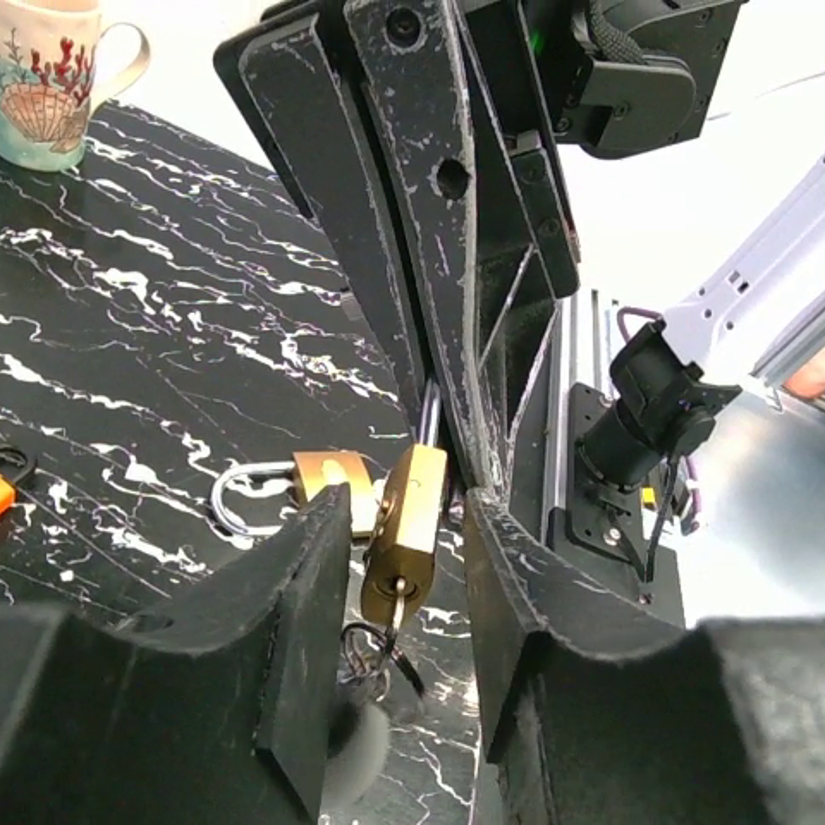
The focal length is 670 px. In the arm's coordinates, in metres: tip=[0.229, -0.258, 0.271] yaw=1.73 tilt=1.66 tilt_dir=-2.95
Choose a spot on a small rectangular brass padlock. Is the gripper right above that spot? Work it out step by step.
Small rectangular brass padlock: pixel (401, 550)
Where the gripper would land: (404, 505)
Offset right in the picture ≈ -0.004 m
Offset up in the picture ≈ -0.022 m
Picture right, in the arm's axes = (cos(yaw), sin(yaw)) = (cos(1.73), sin(1.73)) = (-0.159, 0.987)
Picture up, in the arm's axes = (-sin(yaw), cos(yaw)) = (-0.987, -0.159)
Move = offset right × picture right + offset up × picture up = -0.004 × (-0.159, 0.987) + (-0.022) × (-0.987, -0.159) = (0.022, 0.000) m
New position = tip + move = (0.229, -0.258) + (0.022, 0.000) = (0.251, -0.258) m
Distance to move = √(0.022² + 0.000²) = 0.022 m
Lined up (within 0.02 m)? 0.022 ≥ 0.02, so no
